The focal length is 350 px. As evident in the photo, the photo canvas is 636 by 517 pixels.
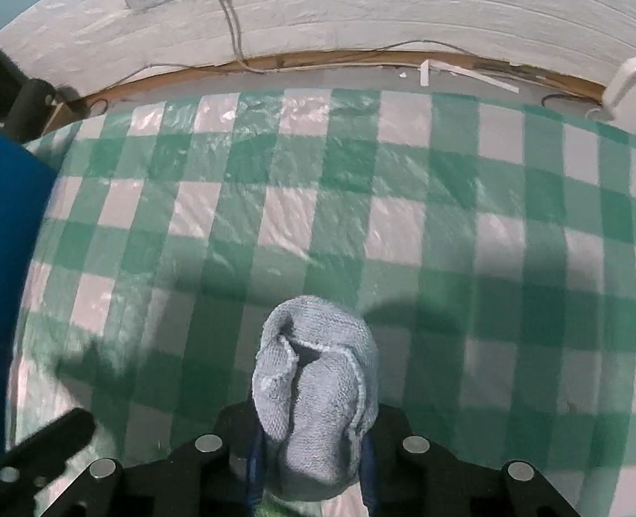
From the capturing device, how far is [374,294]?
183 millimetres

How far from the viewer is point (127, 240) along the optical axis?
0.206m

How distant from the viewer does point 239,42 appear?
699mm

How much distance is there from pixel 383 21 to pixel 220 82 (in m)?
0.413

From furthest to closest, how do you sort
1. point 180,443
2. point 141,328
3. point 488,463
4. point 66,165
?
point 66,165 > point 141,328 > point 180,443 > point 488,463

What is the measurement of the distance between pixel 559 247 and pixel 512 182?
4.8 cm

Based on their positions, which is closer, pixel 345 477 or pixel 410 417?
pixel 345 477

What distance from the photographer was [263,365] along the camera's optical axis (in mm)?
88

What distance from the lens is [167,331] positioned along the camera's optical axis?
7.40 inches

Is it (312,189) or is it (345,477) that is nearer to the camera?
(345,477)

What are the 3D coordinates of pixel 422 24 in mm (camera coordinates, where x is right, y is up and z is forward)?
(219, 498, 599)

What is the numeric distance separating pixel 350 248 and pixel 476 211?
76 millimetres

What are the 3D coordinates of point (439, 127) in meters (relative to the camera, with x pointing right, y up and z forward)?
(0.072, 0.079, 0.191)

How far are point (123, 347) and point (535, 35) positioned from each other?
2.838 ft

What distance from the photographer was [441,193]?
7.42 inches

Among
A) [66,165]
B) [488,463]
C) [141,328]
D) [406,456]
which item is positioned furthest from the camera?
[66,165]

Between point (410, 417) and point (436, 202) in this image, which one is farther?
point (436, 202)

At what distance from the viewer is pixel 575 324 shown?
15.9 centimetres

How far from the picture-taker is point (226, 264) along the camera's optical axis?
0.644 feet

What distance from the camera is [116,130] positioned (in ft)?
0.747

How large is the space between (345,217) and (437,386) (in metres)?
0.103

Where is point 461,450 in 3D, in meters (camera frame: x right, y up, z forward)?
(0.075, -0.097, 0.151)

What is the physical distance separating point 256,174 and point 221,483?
6.87 inches
